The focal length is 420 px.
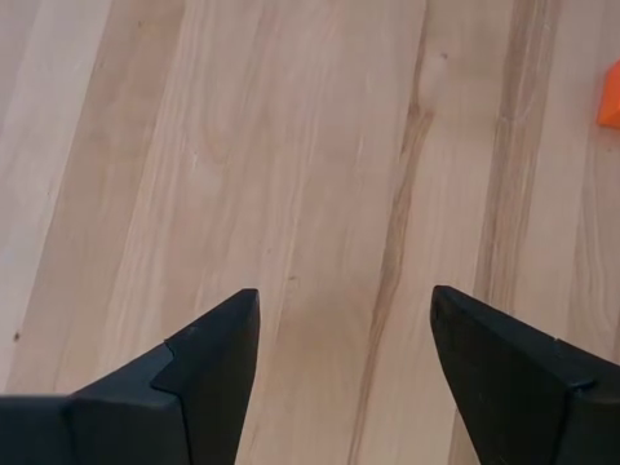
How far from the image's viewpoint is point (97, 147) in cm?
23.8

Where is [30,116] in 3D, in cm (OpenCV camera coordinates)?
(-16.5, -6.8, 24.5)

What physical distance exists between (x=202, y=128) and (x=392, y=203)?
11.3 cm

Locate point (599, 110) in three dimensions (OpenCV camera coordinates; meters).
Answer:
(0.151, -0.064, 0.218)

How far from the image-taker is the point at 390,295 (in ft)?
0.70

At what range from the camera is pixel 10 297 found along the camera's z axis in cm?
22.8

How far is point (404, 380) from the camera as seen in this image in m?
0.21

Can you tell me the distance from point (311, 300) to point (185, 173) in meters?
0.10

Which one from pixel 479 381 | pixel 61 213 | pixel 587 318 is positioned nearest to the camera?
pixel 479 381

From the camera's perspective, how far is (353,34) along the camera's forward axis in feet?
0.78

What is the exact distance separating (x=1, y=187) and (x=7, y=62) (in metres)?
0.08

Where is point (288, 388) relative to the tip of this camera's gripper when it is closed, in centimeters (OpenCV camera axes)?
(-2.0, 5.8, 10.0)

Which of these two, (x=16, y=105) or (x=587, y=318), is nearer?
(x=587, y=318)

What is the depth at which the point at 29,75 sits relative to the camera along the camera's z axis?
0.25 m

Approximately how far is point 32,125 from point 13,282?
0.09 meters

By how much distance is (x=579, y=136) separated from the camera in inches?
8.57

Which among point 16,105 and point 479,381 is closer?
point 479,381

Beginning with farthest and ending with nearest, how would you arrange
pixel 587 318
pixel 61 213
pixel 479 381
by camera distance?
pixel 61 213
pixel 587 318
pixel 479 381

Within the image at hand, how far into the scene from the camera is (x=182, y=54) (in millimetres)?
243

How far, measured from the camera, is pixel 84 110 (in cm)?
24.2

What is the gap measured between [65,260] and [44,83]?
0.11 metres

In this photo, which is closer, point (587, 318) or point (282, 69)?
point (587, 318)

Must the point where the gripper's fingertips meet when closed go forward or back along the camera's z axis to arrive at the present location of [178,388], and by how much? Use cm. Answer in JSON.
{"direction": "back", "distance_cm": 5.1}

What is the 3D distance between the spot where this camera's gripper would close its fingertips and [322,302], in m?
0.11

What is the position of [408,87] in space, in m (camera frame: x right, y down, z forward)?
(0.054, -0.079, 0.229)

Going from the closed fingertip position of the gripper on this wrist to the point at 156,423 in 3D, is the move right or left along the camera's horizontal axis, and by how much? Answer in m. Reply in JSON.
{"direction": "left", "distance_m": 0.028}

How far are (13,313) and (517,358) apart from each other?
0.25m
